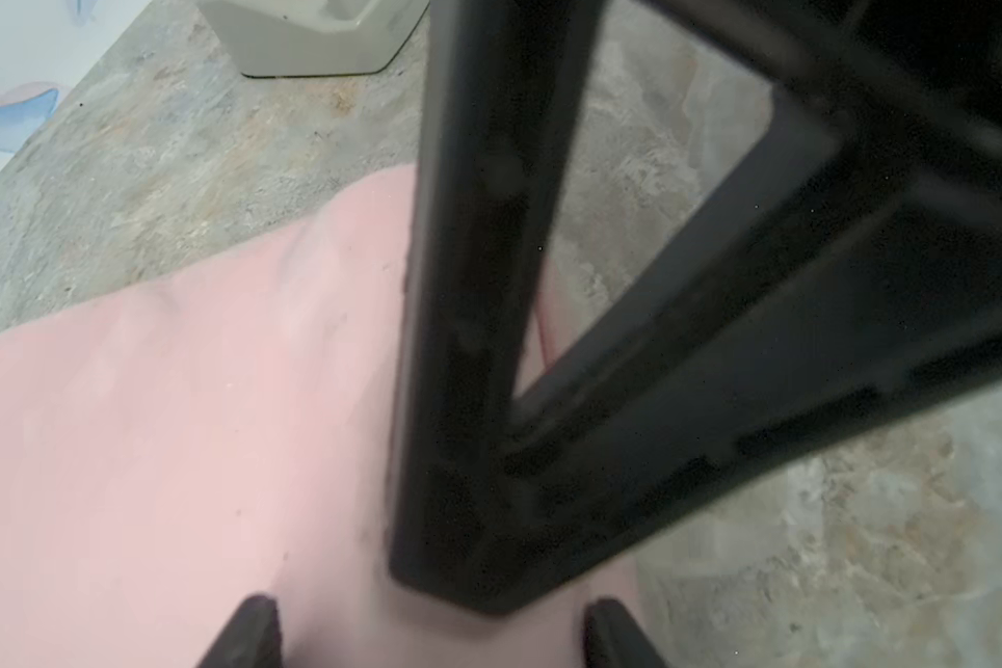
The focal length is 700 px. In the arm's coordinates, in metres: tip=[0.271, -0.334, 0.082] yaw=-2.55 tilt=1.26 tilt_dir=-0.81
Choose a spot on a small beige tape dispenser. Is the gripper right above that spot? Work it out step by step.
Small beige tape dispenser: at (306, 2)
Spot straight below the gripper: (433, 637)
Gap right in the picture ~ -0.082 m
Gap up in the picture ~ 0.272 m
Picture right, in the arm's axes = (cos(yaw), sin(yaw)) = (cos(-2.55), sin(-2.55)) = (-0.830, -0.558)
Picture up, in the arm's axes = (-sin(yaw), cos(yaw)) = (0.558, -0.830)
Move = gap right * picture right + gap up * picture up = -0.082 * (-0.830, -0.558) + 0.272 * (0.558, -0.830) = (0.220, -0.180) m
Goal = tip + move = (0.271, -0.334) + (0.220, -0.180) = (0.491, -0.514) m
Distance to move = sqrt(0.220**2 + (-0.180)**2) = 0.284 m
Lined up (within 0.02 m)? 0.284 >= 0.02, so no
